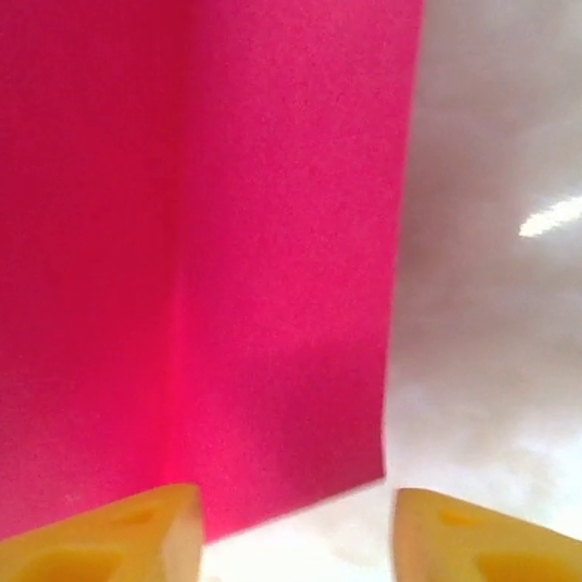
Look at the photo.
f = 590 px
how much do we translate the arm in the plane perpendicular to the gripper's axis to target the pink sheet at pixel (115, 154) 0.041 m left and 0.044 m up, then it's aligned.
how far in front of the tool tip is the pink sheet, along the approach Estimated 0.064 m.
